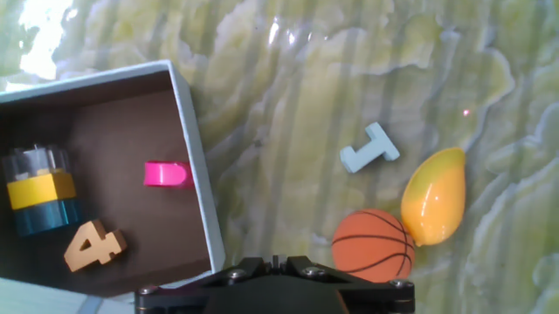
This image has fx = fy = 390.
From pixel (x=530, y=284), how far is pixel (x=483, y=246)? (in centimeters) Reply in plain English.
The 3D distance between pixel (x=530, y=284) and pixel (x=483, y=246) comes to 5.3 centimeters.
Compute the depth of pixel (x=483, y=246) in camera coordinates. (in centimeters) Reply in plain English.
The camera is separated from pixel (x=483, y=246) by 33.5 centimeters.
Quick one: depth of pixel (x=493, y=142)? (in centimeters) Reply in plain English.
Pixel (x=493, y=142) is at a depth of 34.0 centimeters.
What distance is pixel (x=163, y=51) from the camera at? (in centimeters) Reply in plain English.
In camera coordinates, pixel (x=163, y=51) has a depth of 32.5 centimeters.
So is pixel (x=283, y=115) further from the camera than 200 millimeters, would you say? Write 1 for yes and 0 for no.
1
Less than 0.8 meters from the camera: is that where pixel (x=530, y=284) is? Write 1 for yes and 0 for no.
1
